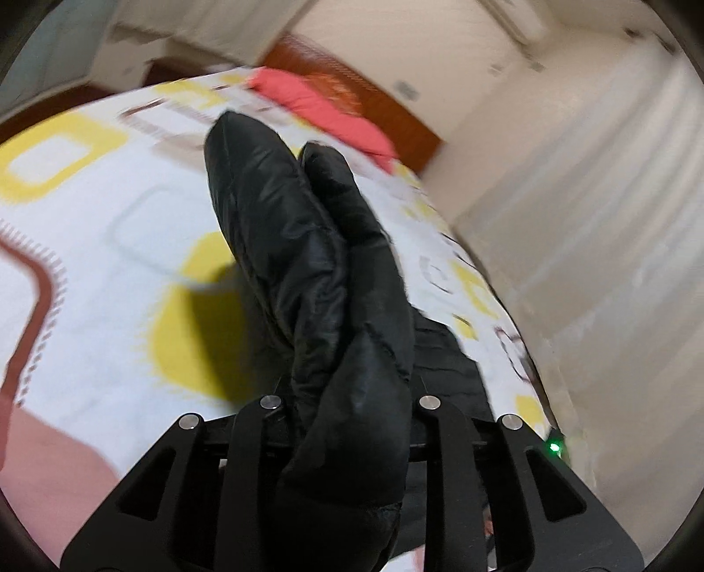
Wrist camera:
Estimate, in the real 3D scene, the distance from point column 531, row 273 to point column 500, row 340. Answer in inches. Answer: 12.8 inches
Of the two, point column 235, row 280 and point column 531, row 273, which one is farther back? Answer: point column 531, row 273
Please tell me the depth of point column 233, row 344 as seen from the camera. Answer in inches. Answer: 9.3 inches
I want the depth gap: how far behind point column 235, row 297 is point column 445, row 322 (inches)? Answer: 12.1 inches
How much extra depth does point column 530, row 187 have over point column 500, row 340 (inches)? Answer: 7.2 inches
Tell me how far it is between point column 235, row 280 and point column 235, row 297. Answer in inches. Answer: 0.9 inches
